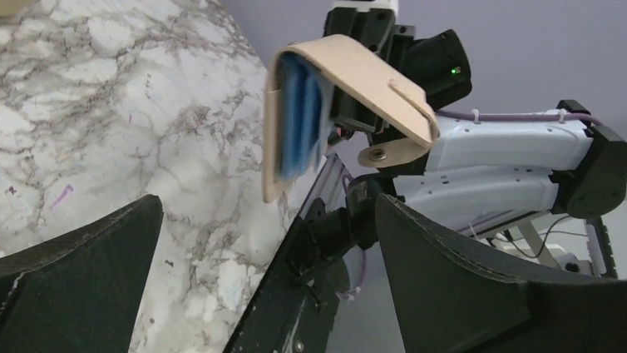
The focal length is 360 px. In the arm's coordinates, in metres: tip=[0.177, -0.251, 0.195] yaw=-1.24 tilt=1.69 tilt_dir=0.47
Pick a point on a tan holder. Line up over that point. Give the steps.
Tan holder: pixel (346, 62)
Going straight down, the gripper lands at: (46, 335)
Error right in the picture ~ -0.002 m
Error up in the picture ~ 0.063 m
Picture right, in the arm's axes = (cos(yaw), sin(yaw)) = (cos(-1.24), sin(-1.24)) = (0.325, -0.946)
Picture up, in the arm's axes = (-sin(yaw), cos(yaw)) = (0.946, 0.325)
Move = error right * picture right + error up * picture up = -0.002 * (0.325, -0.946) + 0.063 * (0.946, 0.325) = (0.059, 0.022) m
Target = tip + move = (0.177, -0.251) + (0.059, 0.022) = (0.236, -0.229) m
Length of the move = sqrt(0.059**2 + 0.022**2) = 0.063 m
Lined up before moving (within 0.02 m)? 0.063 >= 0.02, so no
